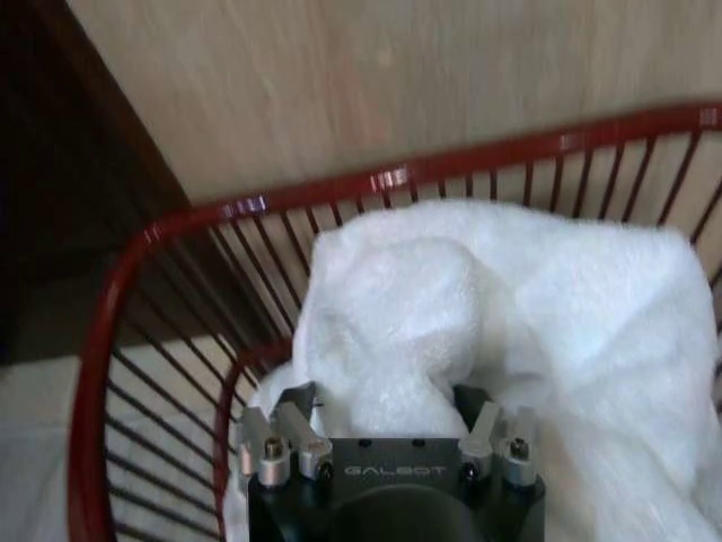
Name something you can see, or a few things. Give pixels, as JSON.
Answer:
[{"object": "basket", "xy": [148, 340]}, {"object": "white towel", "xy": [542, 306]}]

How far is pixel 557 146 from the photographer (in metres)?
0.218

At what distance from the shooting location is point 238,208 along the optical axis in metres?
0.266

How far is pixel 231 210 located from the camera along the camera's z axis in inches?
10.47
